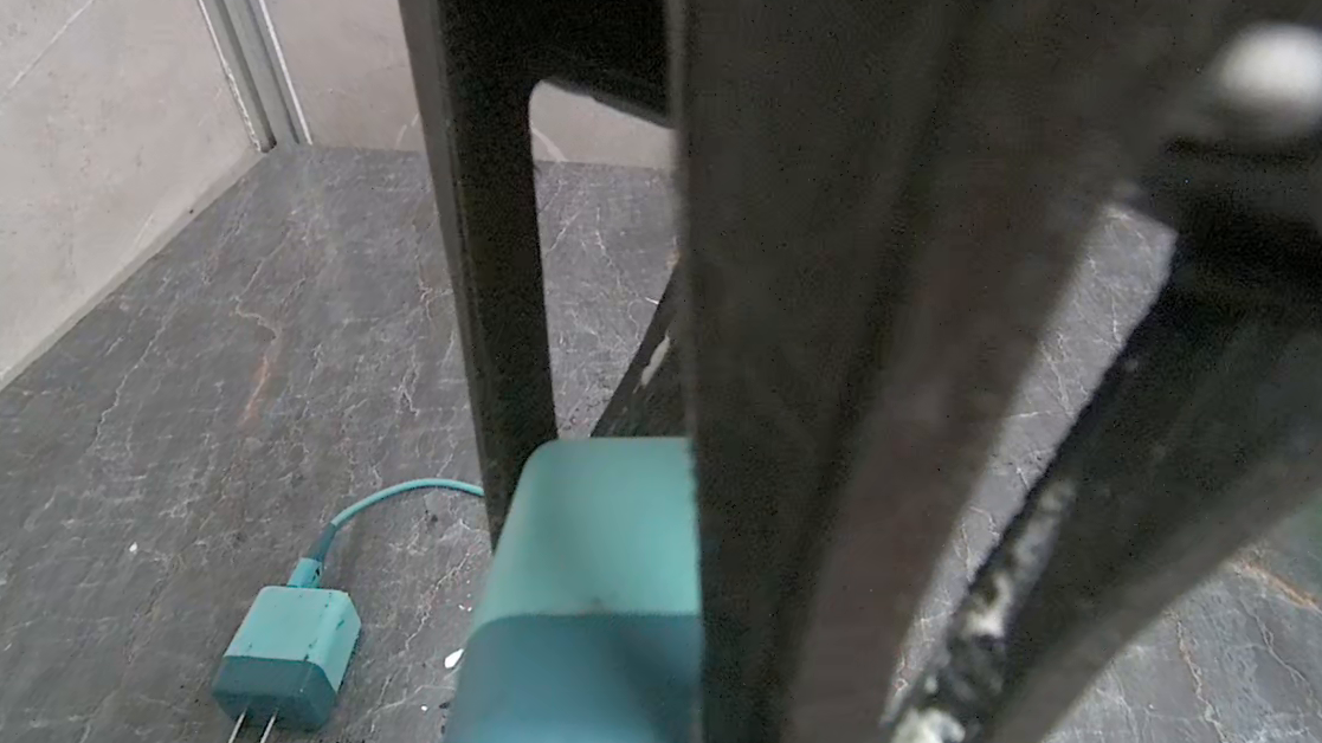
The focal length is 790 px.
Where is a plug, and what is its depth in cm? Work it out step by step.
Location: (284, 664)
Edges: (235, 634), (343, 676)
Size in the image = sqrt((343 - 235)**2 + (676 - 634)**2) = 116 px
Physical size ~ 4.6 cm
Depth = focal length * physical size / size in the image = 790 * 4.6 / 116 = 31.3 cm
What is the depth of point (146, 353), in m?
0.490
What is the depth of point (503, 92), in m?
0.090
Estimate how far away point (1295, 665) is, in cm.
30.2
